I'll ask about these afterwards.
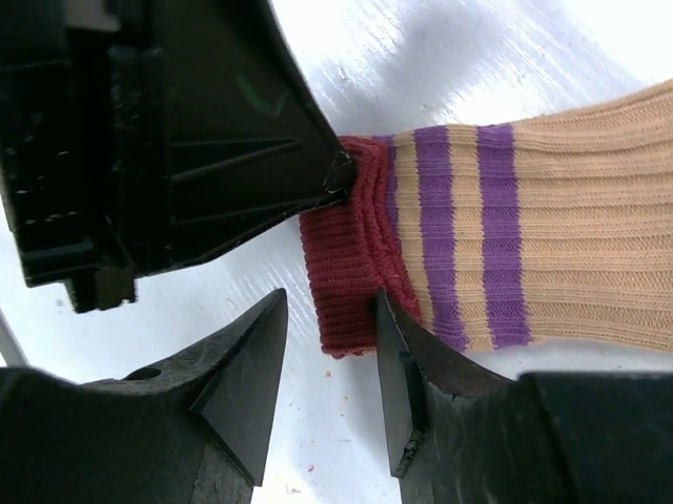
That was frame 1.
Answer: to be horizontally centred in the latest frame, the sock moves left.
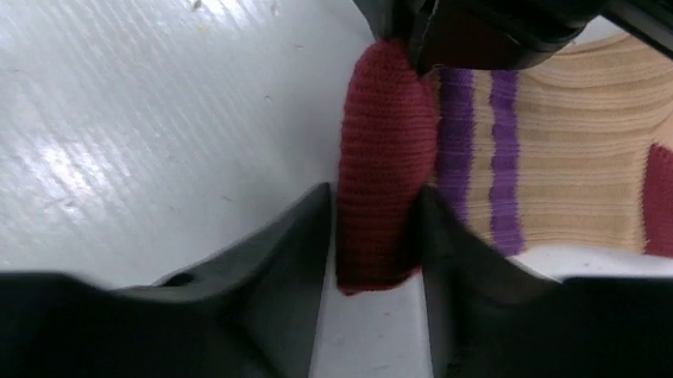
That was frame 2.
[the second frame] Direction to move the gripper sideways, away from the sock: left.
